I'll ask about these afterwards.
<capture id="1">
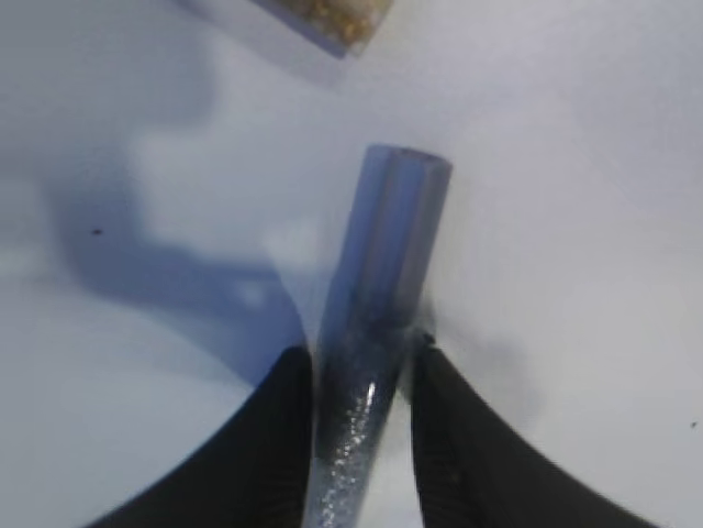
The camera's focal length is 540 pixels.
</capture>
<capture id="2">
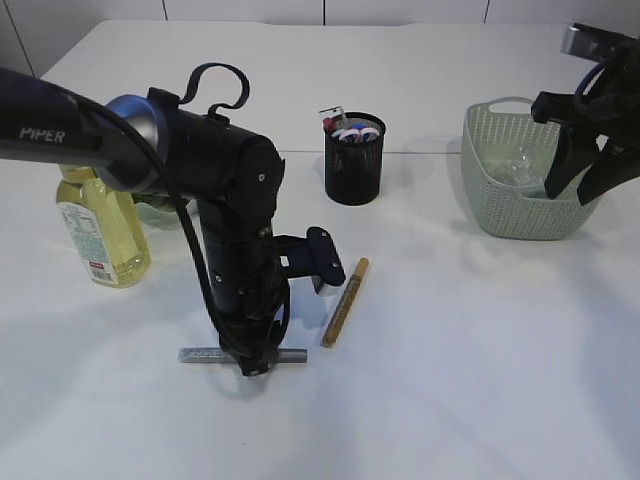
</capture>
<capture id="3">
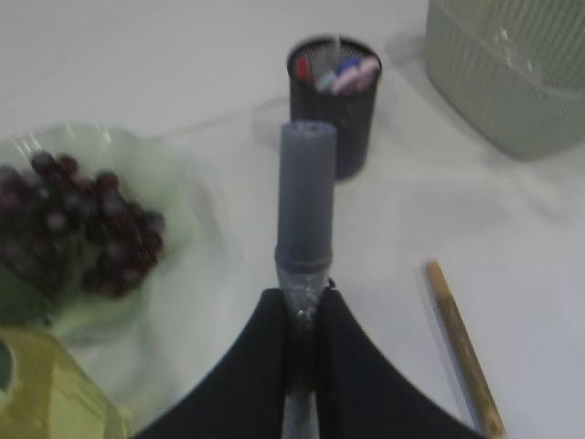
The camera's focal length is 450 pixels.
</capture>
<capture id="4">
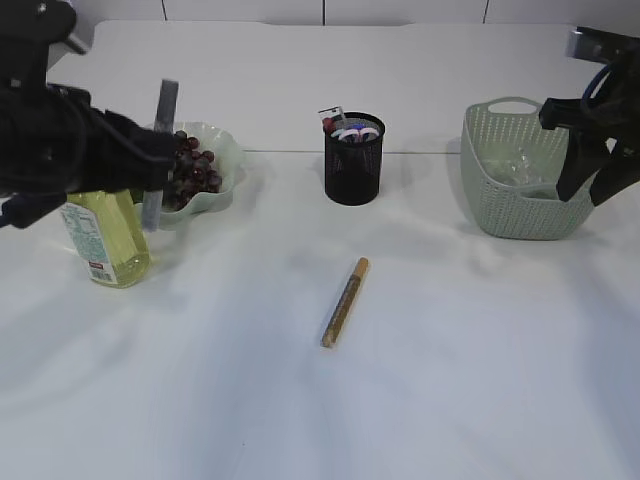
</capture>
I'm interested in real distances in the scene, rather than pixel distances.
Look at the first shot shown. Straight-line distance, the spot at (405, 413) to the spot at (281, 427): 4.4 cm.
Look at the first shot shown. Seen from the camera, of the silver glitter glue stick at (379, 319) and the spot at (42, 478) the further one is the spot at (42, 478).
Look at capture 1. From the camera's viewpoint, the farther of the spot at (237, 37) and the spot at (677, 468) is the spot at (677, 468).
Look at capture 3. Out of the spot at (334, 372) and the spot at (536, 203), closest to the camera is the spot at (334, 372).
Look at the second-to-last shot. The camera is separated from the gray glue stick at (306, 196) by 10.0 cm.
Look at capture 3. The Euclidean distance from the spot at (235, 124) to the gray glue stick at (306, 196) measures 41.3 cm.
